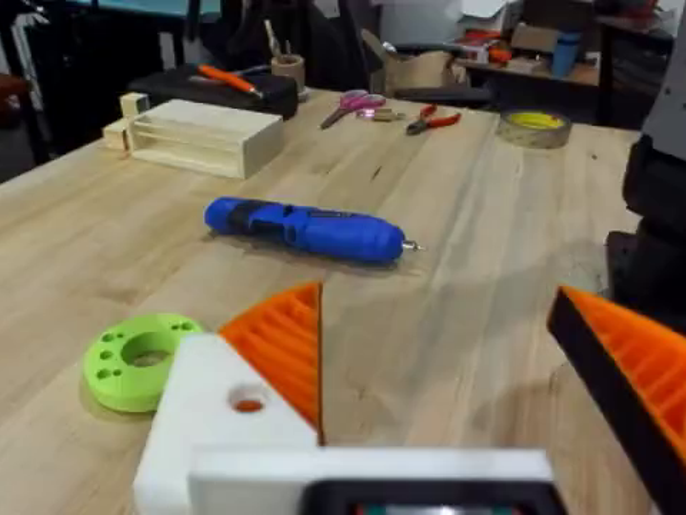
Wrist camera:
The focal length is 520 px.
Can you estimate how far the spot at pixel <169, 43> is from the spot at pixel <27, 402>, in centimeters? Around 255.9 cm
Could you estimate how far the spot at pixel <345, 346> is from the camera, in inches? Around 16.3 in
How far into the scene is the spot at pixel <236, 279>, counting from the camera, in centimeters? Around 48.1 cm
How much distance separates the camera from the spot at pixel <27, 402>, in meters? Around 0.349 m
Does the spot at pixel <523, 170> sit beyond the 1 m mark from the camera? Nope
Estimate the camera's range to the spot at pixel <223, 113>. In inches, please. Around 28.5 in
